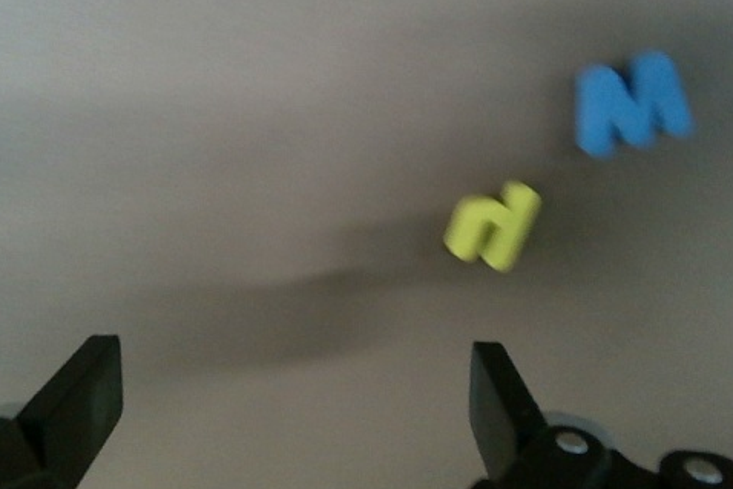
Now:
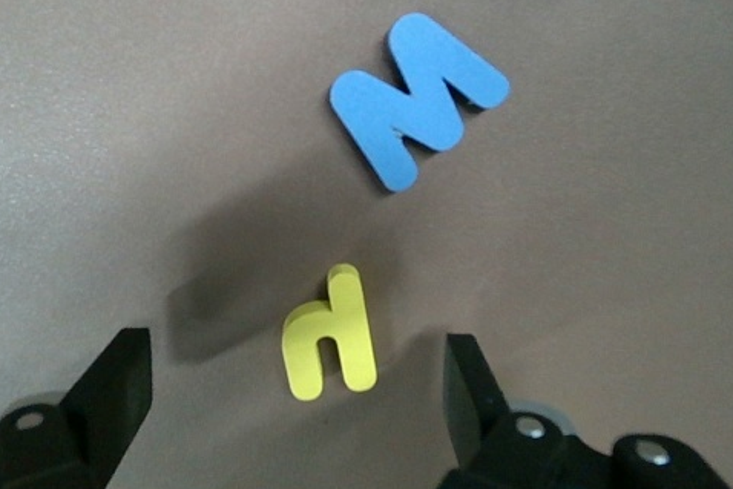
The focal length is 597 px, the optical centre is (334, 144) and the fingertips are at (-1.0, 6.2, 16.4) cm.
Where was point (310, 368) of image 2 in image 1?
[470, 238]
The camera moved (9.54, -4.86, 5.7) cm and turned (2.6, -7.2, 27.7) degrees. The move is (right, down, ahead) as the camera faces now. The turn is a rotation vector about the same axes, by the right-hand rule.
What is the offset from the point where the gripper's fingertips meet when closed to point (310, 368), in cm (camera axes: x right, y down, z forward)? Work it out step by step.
Same point in image 1: (470, 238)
Lens distortion: small
Corrected for the turn = (470, 238) rotated by (-2.6, 7.2, -27.7) degrees = (586, 173)
Shift in x = 586 - 310 = 276 px
Pixels from centre = 586 - 334 = 252 px
Depth = (focal length * move right - pixels from centre * move ahead) / shift = (597 * 9.54 - 252 * 5.7) / 276 = (5695.38 - 1436.4) / 276 = 4258.98 / 276 = 15.4 cm
Right of the camera = (x - centre x) * depth / focal length = (310 - 334) * 15.4 / 597 = -0.6 cm
Down from the camera = (y - centre y) * depth / focal length = (368 - 144) * 15.4 / 597 = 5.8 cm
Offset = (right, down, depth) - fingertips = (-0.6, 5.8, 15.4) - (-1.0, 6.2, 16.4) = (0.4, -0.4, -1.0) cm
Between the fingers? yes
